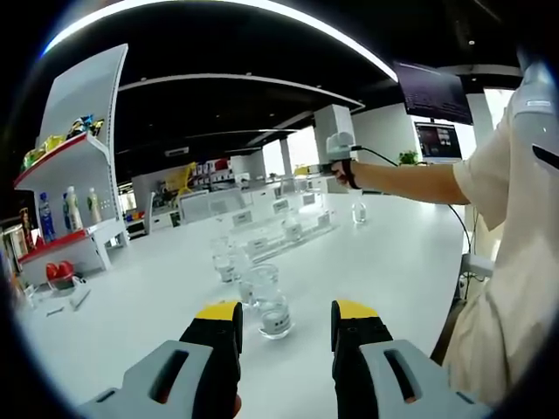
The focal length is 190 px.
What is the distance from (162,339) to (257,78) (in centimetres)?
337.8

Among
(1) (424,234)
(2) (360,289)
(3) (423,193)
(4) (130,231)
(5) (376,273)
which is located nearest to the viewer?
(2) (360,289)

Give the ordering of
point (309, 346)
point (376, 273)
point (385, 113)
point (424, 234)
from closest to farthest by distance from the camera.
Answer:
point (309, 346) < point (376, 273) < point (424, 234) < point (385, 113)

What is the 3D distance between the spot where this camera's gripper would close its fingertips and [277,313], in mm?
92

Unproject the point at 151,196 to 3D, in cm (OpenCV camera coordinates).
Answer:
(-110.5, -13.3, 123.1)

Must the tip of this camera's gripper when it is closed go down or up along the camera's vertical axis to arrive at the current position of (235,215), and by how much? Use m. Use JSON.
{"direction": "up", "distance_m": 0.045}

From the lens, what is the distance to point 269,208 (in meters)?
0.499

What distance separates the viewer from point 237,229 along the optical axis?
44.1cm

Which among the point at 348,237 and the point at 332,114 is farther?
the point at 332,114

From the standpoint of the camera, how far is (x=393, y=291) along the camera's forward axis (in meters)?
0.227

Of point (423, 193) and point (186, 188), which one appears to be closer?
point (423, 193)

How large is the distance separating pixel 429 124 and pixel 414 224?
2.547 feet

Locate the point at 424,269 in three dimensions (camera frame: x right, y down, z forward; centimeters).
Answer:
(25.0, 10.1, 25.0)

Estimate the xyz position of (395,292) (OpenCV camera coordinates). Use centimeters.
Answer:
(16.5, 12.0, 22.4)

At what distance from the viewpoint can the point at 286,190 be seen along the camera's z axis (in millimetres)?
2944

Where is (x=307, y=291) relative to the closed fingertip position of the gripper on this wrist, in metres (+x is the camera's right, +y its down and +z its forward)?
(0.038, 0.079, 0.158)

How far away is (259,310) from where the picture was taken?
0.632 feet

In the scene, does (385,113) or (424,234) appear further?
(385,113)

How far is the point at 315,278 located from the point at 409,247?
225 millimetres

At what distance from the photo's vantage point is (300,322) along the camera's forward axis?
0.708 ft

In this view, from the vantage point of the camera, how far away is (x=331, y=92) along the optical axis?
135.82 inches

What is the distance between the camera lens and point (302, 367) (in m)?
0.144

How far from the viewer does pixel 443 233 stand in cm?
34.6

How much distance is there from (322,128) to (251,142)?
2.367 m

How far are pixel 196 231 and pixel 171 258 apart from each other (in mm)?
332

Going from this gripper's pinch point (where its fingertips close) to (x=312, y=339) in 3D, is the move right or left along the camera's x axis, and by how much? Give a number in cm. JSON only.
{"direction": "right", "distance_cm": 3.5}

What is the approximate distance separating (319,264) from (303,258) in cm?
4.9
